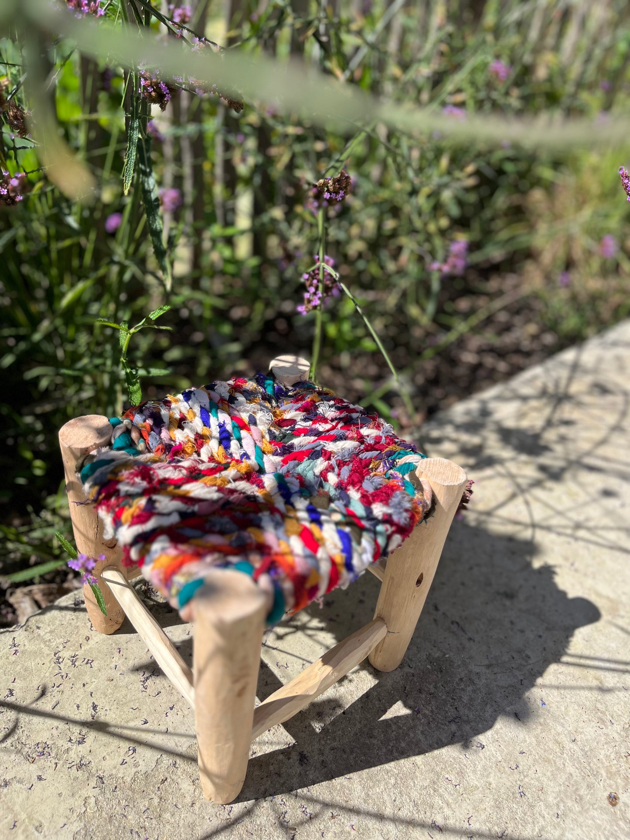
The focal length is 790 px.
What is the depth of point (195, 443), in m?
0.692
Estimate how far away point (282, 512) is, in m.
0.617
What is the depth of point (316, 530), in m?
0.598
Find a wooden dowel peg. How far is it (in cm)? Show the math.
Position in the image: (227, 676)
Edge pixels: (220, 802), (230, 569)
Size in pixels = √((230 − 220)² + (802 − 569)²) = 233 px
Real size ≈ 16.5 cm
Depth = focal length × real size ÷ size in pixels = 790 × 16.5 ÷ 233 = 55.9 cm
